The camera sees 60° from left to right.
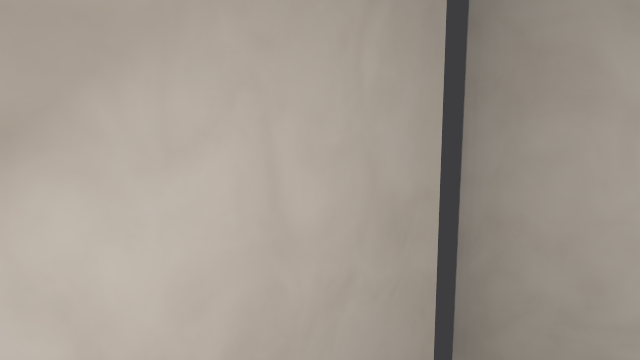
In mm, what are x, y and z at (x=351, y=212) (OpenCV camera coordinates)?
(108, 111, 1901)

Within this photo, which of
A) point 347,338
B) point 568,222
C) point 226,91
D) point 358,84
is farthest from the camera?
point 568,222

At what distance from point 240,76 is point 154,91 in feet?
0.847

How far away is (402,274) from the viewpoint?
7.383 feet

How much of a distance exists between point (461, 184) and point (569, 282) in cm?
61.7

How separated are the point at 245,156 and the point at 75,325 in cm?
57.6

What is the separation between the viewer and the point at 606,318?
2283 millimetres

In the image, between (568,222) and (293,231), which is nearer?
(293,231)

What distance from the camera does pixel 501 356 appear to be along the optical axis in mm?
2639

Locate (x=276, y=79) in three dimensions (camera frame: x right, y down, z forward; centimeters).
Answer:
(-11.9, -27.6, 152.2)

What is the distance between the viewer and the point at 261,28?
4.760 feet

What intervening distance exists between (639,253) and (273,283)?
146.4 centimetres

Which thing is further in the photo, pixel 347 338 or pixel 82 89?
pixel 347 338

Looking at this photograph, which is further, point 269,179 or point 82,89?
point 269,179

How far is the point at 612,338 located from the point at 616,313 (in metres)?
0.116

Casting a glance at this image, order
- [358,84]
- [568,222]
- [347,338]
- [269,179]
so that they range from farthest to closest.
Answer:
[568,222] → [347,338] → [358,84] → [269,179]

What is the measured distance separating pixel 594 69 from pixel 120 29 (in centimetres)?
174.4

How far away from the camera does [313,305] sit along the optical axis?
1.816m

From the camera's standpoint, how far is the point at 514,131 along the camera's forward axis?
2356mm

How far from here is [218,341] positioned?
1508 millimetres

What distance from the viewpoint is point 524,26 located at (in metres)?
2.234

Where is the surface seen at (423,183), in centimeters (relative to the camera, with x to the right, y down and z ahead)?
(42.3, 1.4, 226.7)

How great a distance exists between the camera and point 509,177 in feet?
7.925
